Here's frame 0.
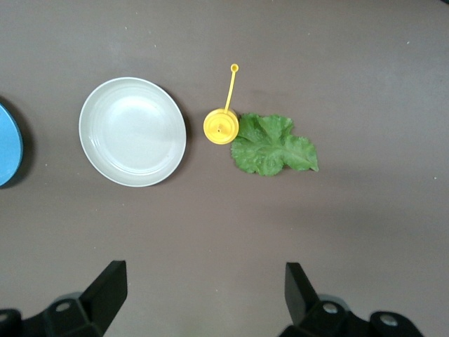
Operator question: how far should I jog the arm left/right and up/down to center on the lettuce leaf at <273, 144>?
4.0 in right; 2.6 in up

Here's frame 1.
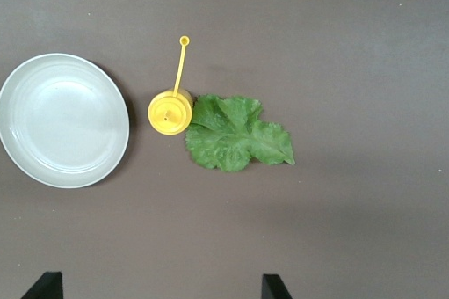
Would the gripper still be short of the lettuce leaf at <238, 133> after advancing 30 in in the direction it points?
no

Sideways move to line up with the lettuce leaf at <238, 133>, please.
3.5 in right

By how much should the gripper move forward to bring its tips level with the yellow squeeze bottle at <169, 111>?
8.0 in

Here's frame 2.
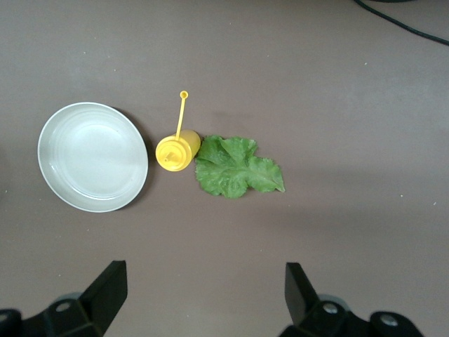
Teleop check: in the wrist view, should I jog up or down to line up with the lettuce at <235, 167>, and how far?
1.0 in up

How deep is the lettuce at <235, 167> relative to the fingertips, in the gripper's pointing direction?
13.0 in

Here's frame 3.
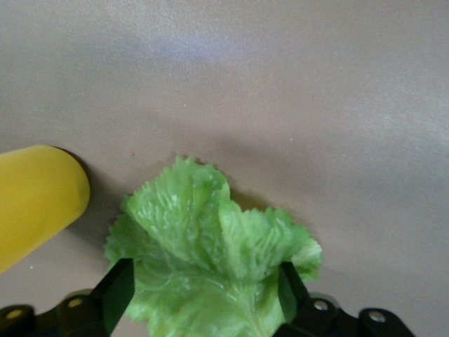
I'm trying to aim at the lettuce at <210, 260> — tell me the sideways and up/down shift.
0.1 in right; 0.7 in up

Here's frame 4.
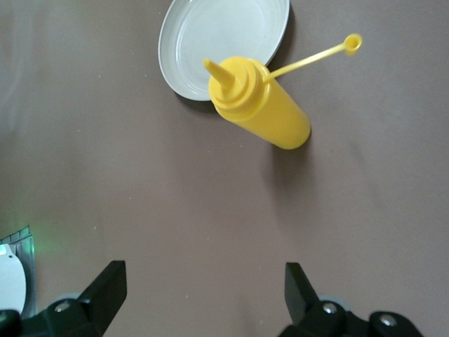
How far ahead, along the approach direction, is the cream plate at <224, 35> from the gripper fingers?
9.2 in

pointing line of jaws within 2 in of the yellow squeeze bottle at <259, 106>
no

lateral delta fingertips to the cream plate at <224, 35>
0.4 in right

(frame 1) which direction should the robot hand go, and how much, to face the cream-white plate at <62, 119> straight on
6.9 in left; 3.0 in up

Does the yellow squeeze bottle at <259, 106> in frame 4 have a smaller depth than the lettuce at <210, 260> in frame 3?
no

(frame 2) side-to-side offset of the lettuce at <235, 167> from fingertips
1.2 in right

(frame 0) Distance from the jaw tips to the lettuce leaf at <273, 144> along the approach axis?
13.4 in

